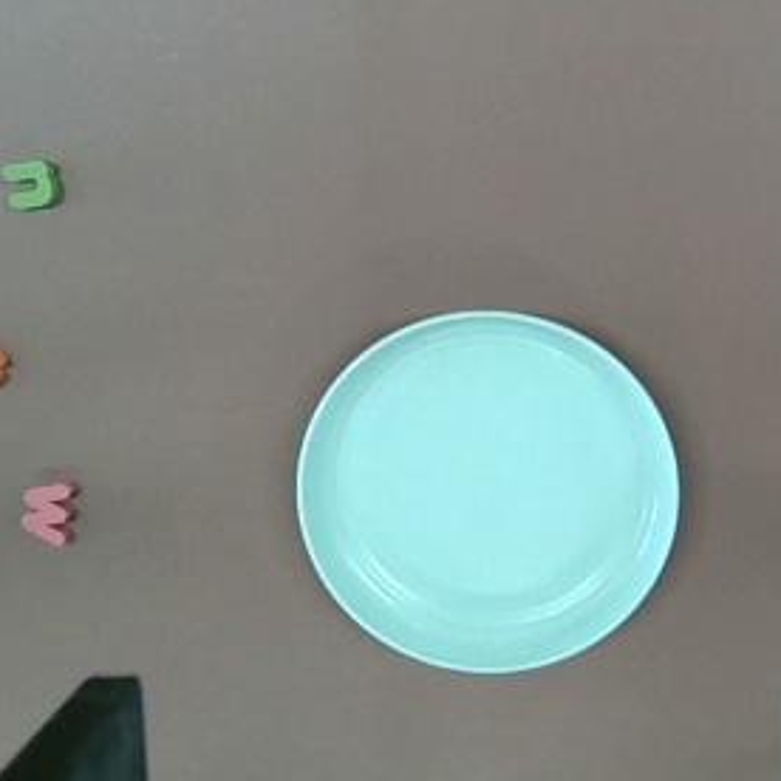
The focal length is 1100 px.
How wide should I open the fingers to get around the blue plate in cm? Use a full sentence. The breadth of the blue plate is about 19.7 cm.
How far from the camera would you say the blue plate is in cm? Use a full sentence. The picture puts the blue plate at a depth of 58.7 cm.
